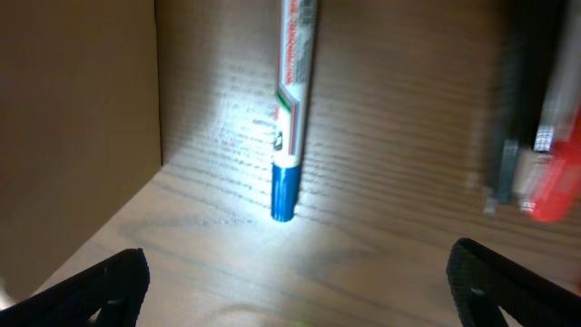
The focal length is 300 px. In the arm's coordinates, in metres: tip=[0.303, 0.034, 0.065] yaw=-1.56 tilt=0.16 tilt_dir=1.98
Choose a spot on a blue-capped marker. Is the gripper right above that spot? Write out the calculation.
Blue-capped marker: at (285, 194)
Spot straight below the gripper: (310, 158)
Offset right in the picture ≈ -0.012 m
Offset up in the picture ≈ -0.016 m
Picture right, in the arm's axes = (cos(yaw), sin(yaw)) = (cos(-1.56), sin(-1.56)) = (0.011, -1.000)
Picture up, in the arm's axes = (-sin(yaw), cos(yaw)) = (1.000, 0.011)
Move = offset right × picture right + offset up × picture up = -0.012 × (0.011, -1.000) + (-0.016) × (1.000, 0.011) = (-0.016, 0.012) m
Target = tip + move = (0.303, 0.034) + (-0.016, 0.012) = (0.287, 0.046) m
Length of the move = √((-0.016)² + 0.012²) = 0.02000 m
Lined up (within 0.02 m)? 0.02000 ≥ 0.02, so no
